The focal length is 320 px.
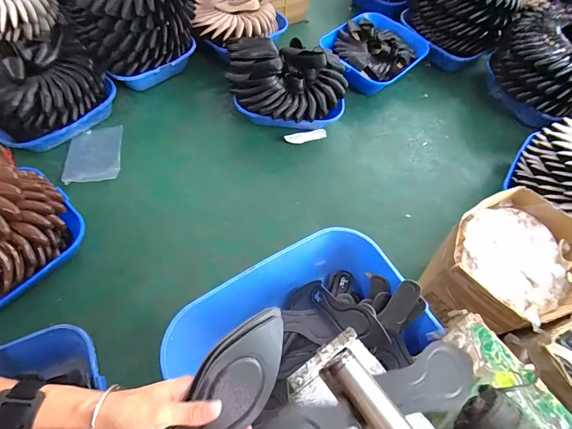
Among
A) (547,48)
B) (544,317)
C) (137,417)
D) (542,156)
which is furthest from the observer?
(547,48)

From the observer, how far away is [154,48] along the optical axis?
1.650m

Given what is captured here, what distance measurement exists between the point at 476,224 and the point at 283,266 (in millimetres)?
719

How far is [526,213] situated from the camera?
116.3 cm

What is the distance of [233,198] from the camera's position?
5.477 feet

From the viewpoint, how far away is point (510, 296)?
100.5cm

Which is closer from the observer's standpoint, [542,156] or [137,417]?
[137,417]

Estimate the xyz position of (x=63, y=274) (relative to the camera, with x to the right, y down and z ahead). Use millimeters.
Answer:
(-987, 267, 1429)

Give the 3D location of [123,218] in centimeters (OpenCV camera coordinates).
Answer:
(-83.1, 2.1, 164.1)

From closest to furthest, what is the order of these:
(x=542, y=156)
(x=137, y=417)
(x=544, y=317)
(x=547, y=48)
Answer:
(x=137, y=417) → (x=544, y=317) → (x=542, y=156) → (x=547, y=48)

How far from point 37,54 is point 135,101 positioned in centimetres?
44.5

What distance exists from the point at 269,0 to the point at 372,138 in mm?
1058

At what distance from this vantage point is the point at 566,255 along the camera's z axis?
1.135 meters

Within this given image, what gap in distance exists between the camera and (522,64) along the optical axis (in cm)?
159.9

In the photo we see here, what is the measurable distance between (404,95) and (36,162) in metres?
2.018

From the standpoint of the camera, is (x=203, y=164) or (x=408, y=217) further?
(x=203, y=164)

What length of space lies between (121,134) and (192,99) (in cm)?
42.3

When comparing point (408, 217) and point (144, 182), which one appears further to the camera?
point (144, 182)

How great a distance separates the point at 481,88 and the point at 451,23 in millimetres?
396

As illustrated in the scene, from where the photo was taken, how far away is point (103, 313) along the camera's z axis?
131.9cm

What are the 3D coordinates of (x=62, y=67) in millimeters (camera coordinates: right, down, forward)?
(-1059, -699, 1526)

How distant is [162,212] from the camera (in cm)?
166.3

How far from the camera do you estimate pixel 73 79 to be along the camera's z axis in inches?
60.85
